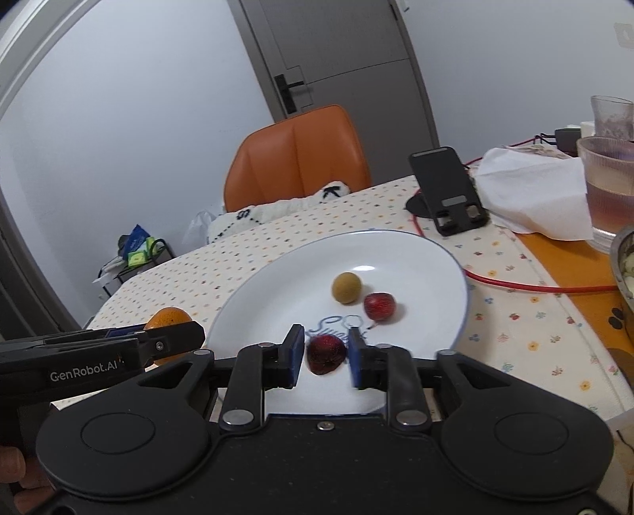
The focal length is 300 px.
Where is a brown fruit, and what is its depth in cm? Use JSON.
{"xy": [347, 288], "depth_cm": 25.4}
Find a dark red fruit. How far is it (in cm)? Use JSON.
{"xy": [325, 353], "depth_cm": 12.5}
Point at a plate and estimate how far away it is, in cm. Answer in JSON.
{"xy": [416, 254], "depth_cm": 24.7}
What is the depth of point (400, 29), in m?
1.26
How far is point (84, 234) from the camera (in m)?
1.78
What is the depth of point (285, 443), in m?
0.05
